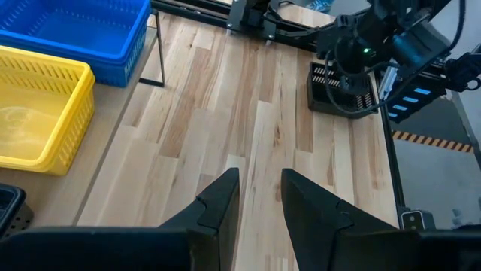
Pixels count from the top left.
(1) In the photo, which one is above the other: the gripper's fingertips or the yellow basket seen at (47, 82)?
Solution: the yellow basket seen at (47, 82)
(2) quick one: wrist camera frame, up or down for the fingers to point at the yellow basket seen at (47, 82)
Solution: up
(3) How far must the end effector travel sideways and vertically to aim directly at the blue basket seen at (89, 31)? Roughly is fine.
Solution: left 0.23 m / up 0.08 m
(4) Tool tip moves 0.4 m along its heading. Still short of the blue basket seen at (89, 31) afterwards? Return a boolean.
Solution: false
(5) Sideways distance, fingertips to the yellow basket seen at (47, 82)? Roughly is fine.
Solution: left 0.23 m
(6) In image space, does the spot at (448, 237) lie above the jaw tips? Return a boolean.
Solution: false
